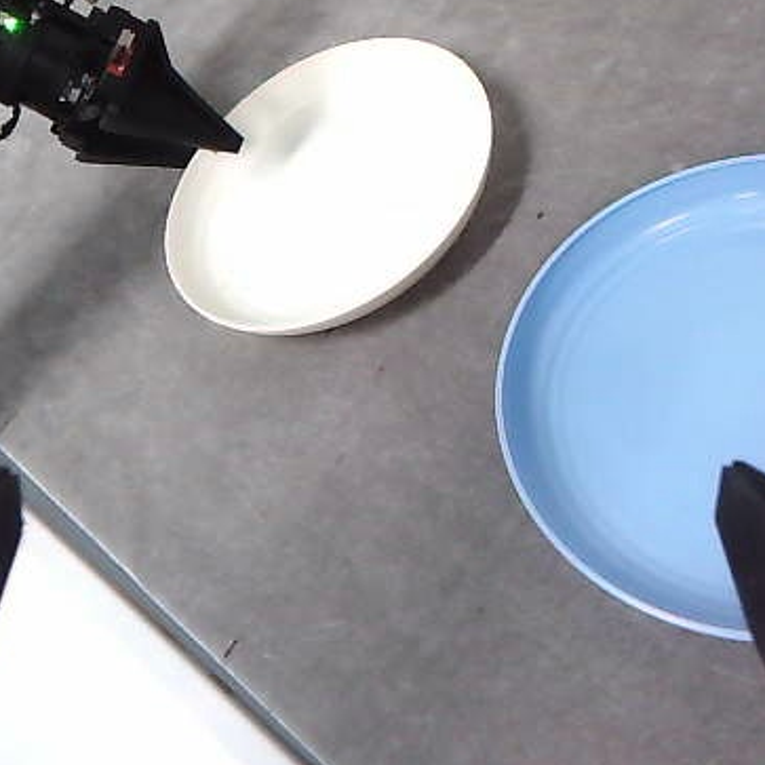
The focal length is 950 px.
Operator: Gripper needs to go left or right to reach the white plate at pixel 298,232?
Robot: left
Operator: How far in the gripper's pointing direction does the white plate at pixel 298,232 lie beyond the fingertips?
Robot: 39.8 cm
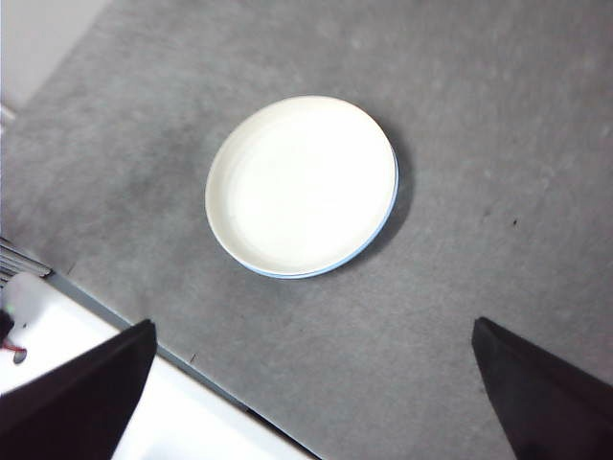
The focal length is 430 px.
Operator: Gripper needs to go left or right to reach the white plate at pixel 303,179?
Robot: left
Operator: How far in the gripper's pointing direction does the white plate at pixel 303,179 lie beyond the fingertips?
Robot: 34.9 cm
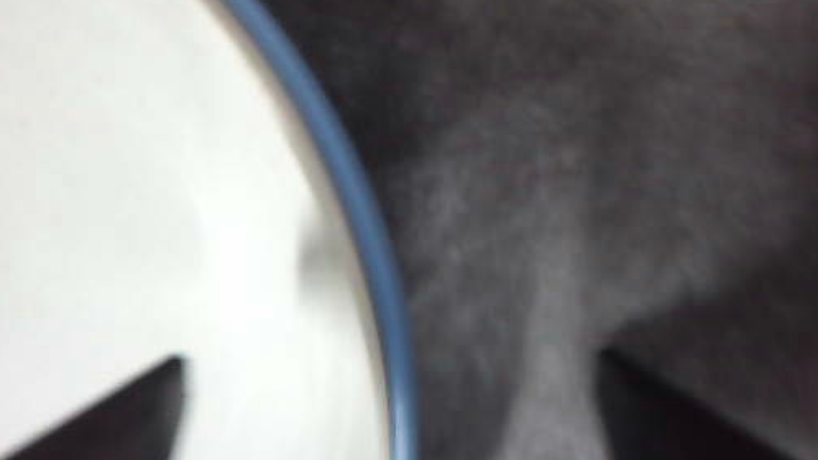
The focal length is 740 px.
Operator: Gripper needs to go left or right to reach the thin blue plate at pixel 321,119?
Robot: left
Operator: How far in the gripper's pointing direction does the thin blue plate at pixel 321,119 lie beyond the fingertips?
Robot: 1.1 cm
